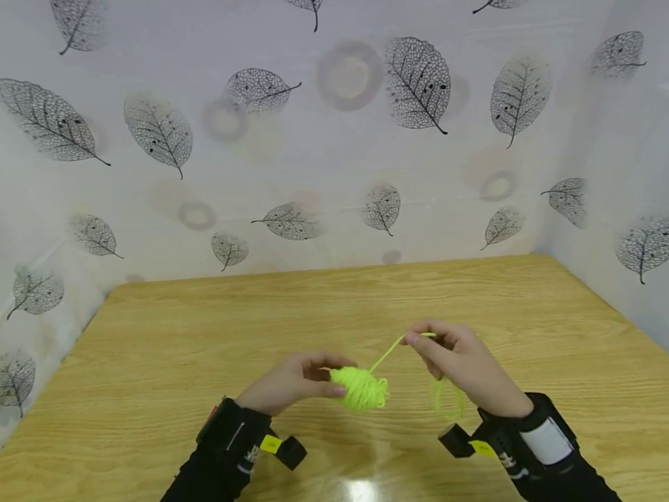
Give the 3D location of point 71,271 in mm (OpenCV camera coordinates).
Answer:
(-510, 45, 592)

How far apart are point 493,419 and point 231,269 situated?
0.582m

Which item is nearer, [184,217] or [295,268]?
[184,217]

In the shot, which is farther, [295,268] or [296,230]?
[295,268]

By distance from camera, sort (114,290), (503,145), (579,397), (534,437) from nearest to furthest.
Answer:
1. (534,437)
2. (579,397)
3. (503,145)
4. (114,290)

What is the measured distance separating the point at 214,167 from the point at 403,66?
0.350 meters

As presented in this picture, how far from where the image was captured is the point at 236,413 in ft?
1.115

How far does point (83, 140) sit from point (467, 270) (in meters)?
0.789

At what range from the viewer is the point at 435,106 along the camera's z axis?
55.2 cm

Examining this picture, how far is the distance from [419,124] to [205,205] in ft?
1.362

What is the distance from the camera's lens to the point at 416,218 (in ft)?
2.305

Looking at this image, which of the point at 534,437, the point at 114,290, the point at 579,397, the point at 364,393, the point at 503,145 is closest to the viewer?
the point at 534,437

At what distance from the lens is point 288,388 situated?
368 millimetres

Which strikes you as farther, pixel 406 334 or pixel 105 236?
pixel 105 236

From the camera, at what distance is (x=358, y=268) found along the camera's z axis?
751 mm

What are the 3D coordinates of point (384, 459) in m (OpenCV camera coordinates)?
(0.063, 0.294, 0.427)

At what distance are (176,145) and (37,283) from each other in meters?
0.355

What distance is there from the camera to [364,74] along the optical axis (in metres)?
0.503

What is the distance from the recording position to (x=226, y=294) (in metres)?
0.682

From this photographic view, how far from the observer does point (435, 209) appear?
0.693 meters

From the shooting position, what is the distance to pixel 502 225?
73.6 cm

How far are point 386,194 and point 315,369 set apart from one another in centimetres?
39.1

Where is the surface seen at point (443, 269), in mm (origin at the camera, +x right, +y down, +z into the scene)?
(239, 45, 755)
